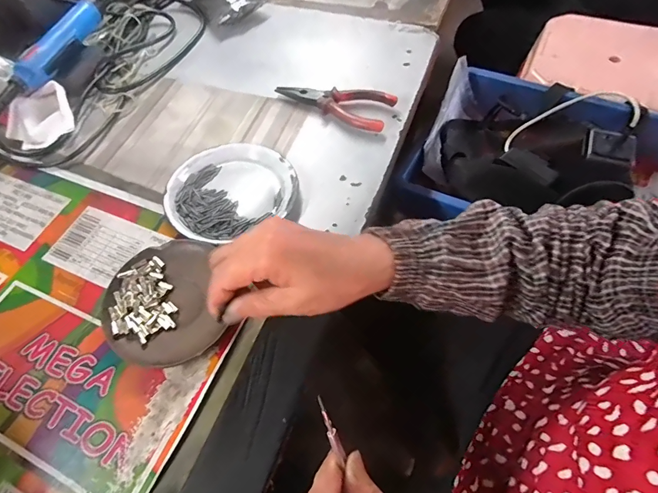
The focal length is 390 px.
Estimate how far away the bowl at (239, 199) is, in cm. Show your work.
Opposite edges: (164, 194), (297, 194)
True size parallel to the image plane ≈ 13.8 cm
Apparent size = 297 − 164 = 133 px
Depth = focal length × true size ÷ apparent size = 390 × 13.8 ÷ 133 = 40.5 cm
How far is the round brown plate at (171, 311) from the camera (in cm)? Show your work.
Opposite edges: (169, 240), (169, 367)
True size parallel to the image plane ≈ 11.0 cm
Apparent size = 367 − 240 = 127 px
Depth = focal length × true size ÷ apparent size = 390 × 11.0 ÷ 127 = 33.8 cm
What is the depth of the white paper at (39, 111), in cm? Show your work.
Opposite edges: (4, 136), (69, 104)
True size parallel to the image plane ≈ 8.8 cm
Apparent size = √((69 − 4)² + (136 − 104)²) = 72 px
Depth = focal length × true size ÷ apparent size = 390 × 8.8 ÷ 72 = 47.7 cm
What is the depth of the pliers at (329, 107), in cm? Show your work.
Opposite edges: (275, 91), (381, 120)
True size parallel to the image plane ≈ 13.4 cm
Apparent size = √((381 − 275)² + (120 − 91)²) = 110 px
Depth = focal length × true size ÷ apparent size = 390 × 13.4 ÷ 110 = 47.5 cm
